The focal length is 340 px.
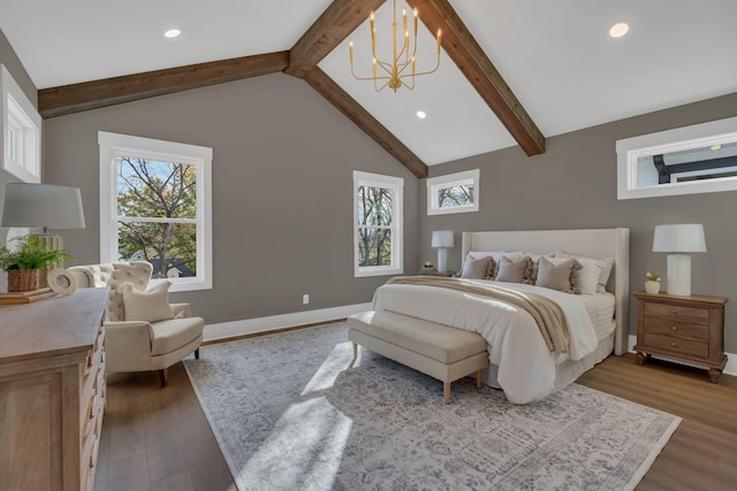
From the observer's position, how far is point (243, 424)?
90.0 inches

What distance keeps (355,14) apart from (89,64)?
8.06 feet

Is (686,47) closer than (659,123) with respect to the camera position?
Yes

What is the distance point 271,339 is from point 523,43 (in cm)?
423

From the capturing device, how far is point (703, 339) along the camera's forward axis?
3.01 meters

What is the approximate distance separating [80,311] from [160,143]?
292cm

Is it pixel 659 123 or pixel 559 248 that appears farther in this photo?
pixel 559 248

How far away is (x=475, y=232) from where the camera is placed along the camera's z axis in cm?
530

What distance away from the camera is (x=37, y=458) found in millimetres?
945

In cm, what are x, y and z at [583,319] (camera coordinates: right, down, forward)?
(187, 64, 299)

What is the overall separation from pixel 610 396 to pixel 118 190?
4995 mm

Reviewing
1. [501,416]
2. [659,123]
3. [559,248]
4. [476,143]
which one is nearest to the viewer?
[501,416]

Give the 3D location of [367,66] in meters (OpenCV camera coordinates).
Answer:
(-0.01, -2.35, 4.50)

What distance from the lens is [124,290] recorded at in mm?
3006

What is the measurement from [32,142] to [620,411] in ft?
16.7

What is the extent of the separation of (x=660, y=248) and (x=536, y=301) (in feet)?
4.80

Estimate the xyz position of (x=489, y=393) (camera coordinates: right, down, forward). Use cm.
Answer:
(96, 118, 272)

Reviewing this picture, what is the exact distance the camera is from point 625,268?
378 cm

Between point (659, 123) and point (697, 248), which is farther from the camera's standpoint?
point (659, 123)

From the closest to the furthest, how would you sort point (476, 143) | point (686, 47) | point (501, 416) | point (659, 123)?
point (501, 416) < point (686, 47) < point (659, 123) < point (476, 143)

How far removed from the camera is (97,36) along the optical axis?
8.65 ft

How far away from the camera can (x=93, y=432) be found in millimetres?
1495

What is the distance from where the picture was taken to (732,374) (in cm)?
316
